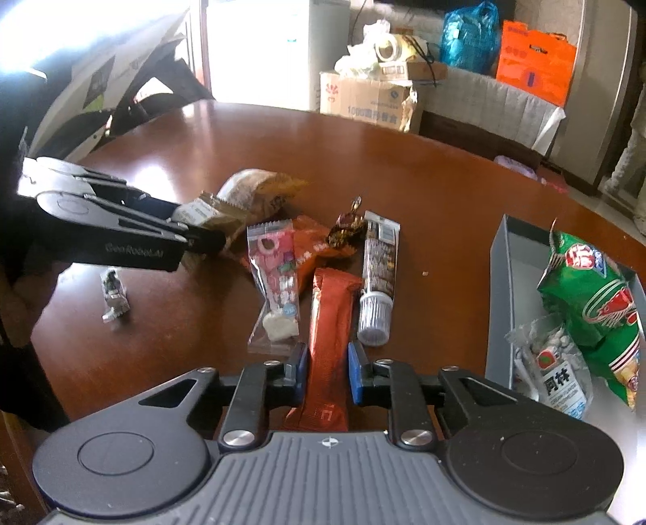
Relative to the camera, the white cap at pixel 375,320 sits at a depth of 0.176 metres.
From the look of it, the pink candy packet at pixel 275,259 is 0.204 metres from the camera.
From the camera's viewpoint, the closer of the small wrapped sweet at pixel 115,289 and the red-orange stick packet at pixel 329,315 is the red-orange stick packet.
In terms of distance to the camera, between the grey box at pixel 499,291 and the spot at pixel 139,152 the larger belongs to the spot at pixel 139,152.
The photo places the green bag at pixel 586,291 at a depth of 0.128 metres.
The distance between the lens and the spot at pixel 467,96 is 1.332 metres.
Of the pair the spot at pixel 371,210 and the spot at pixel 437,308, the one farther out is the spot at pixel 371,210.
